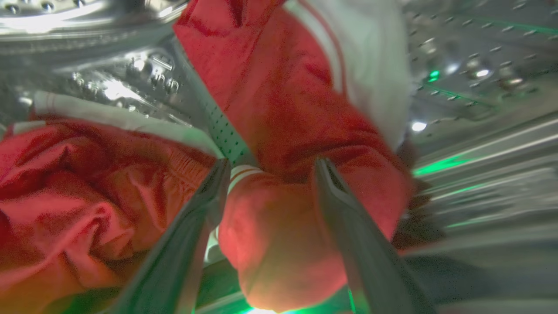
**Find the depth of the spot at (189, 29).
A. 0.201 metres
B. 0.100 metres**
A

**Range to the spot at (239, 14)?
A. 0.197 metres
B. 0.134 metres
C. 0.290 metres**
A

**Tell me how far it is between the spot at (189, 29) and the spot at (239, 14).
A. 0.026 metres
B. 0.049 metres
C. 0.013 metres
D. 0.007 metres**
B

